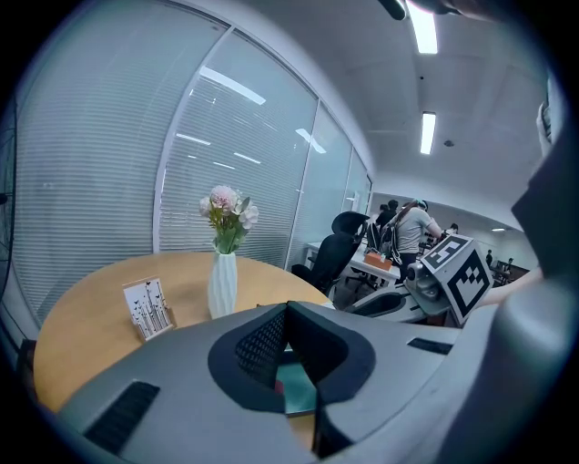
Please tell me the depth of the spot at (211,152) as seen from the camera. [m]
~0.70 meters.
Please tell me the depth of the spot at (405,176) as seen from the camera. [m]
~3.06 meters.
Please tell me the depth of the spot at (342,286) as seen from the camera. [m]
~2.36 meters.
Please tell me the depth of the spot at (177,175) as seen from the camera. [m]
~0.61 meters.
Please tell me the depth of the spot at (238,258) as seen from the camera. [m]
~0.82 meters.
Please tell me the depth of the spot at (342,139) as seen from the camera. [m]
~1.79 meters.
